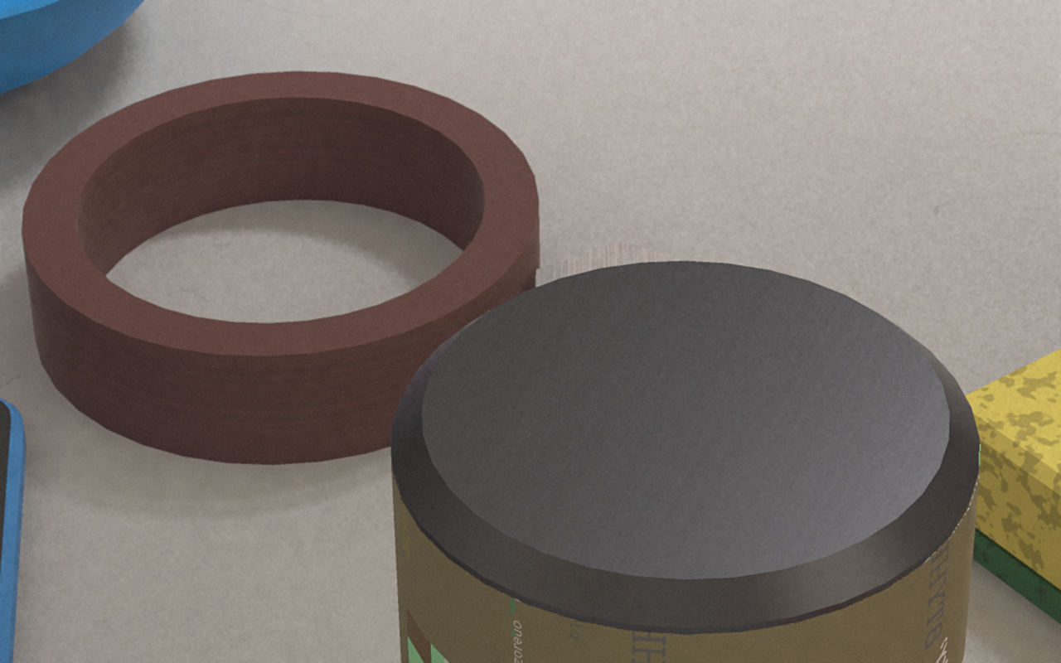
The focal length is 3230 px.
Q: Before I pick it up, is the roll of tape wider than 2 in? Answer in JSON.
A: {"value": true}
